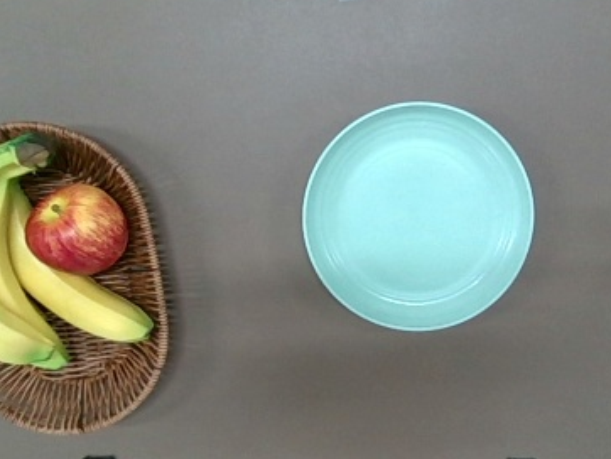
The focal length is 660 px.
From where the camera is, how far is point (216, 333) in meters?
0.61

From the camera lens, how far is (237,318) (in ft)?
2.00

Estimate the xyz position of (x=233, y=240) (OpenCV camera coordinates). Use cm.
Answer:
(-6.4, 1.0, 59.6)

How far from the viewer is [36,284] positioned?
0.56 metres

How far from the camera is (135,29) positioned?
573 millimetres

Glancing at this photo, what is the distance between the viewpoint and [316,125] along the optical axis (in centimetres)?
57.3

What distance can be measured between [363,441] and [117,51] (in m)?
0.42

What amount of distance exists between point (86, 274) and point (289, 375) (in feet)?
0.66

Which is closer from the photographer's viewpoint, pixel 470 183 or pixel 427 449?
pixel 470 183

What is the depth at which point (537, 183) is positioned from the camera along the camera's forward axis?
0.56 meters

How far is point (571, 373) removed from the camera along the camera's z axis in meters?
0.59

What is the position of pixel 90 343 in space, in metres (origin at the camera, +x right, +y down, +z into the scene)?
(-0.197, 0.105, 0.618)

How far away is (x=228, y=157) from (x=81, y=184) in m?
0.12

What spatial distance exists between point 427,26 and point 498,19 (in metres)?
0.06

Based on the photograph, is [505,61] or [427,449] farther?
[427,449]

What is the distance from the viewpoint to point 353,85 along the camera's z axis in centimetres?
56.4

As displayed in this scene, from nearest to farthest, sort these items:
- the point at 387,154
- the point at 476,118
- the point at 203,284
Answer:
1. the point at 476,118
2. the point at 387,154
3. the point at 203,284

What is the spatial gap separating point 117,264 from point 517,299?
0.36 meters

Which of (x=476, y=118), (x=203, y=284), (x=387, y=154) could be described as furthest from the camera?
(x=203, y=284)

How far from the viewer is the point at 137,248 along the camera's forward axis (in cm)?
58.5

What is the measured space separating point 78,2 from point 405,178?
0.32m

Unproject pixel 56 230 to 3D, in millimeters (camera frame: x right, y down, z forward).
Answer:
(-198, 1, 538)
